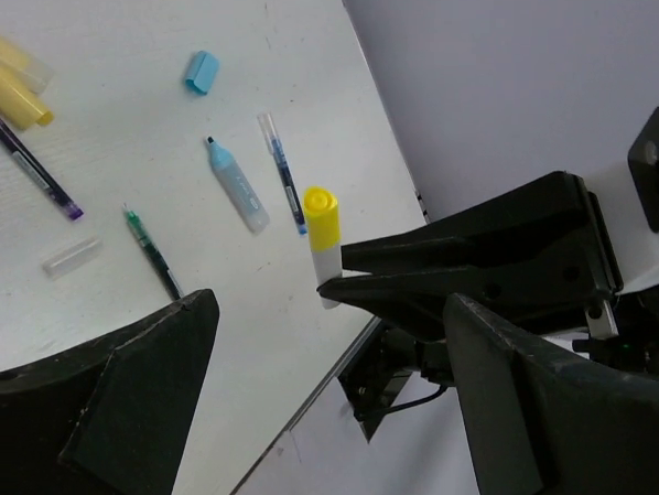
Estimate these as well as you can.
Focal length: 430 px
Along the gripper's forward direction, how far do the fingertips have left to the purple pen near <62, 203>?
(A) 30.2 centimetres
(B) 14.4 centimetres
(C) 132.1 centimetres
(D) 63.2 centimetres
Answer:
(B)
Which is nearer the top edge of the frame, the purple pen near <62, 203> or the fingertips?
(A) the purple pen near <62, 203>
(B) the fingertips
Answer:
(A)
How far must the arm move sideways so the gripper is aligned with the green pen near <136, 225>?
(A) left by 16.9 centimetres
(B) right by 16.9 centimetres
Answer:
(A)
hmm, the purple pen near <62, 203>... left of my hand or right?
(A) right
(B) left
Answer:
(B)
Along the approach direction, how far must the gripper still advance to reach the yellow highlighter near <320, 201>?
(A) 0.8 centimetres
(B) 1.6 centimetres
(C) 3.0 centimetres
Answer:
(C)
